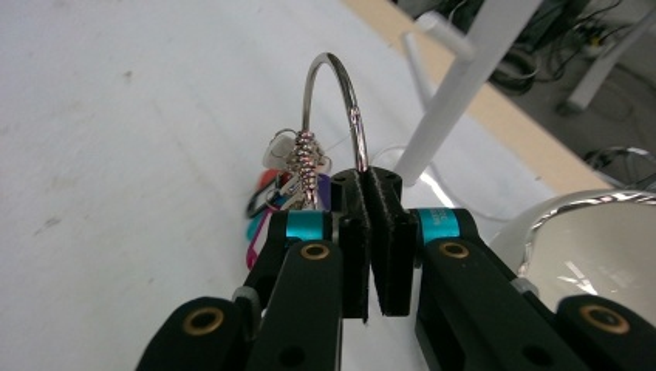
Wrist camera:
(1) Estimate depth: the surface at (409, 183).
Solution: Around 10.3 inches
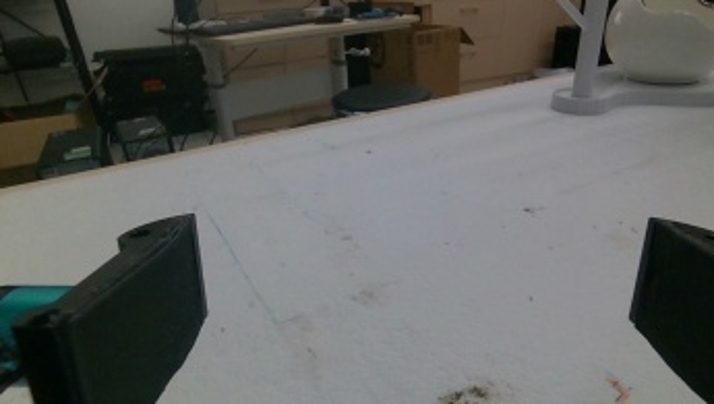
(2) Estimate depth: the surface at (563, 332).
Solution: Around 7.3 inches
